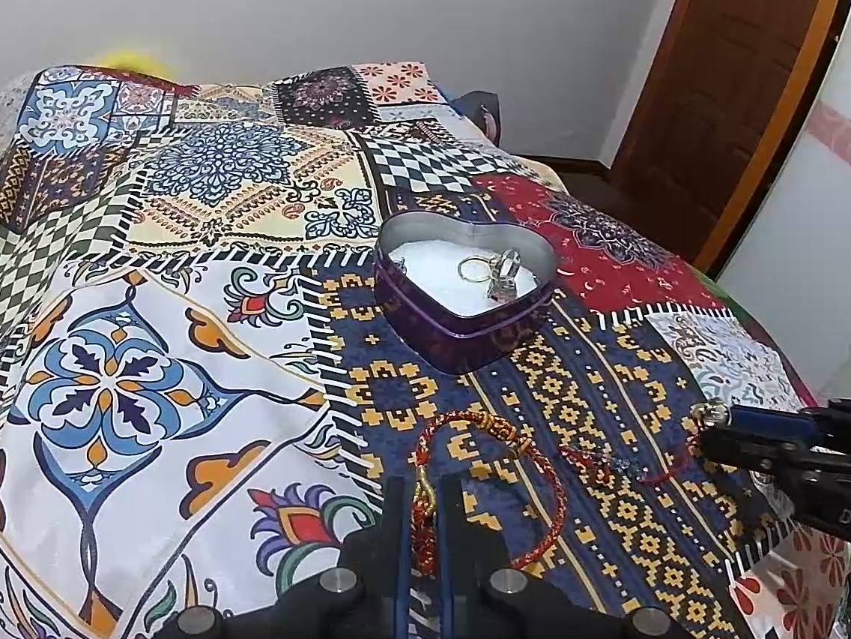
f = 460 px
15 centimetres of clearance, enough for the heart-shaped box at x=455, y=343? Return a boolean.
true

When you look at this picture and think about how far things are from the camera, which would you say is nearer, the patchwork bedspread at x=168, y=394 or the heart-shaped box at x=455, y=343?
patchwork bedspread

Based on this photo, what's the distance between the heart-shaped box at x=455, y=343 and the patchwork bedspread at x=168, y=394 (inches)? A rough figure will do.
5

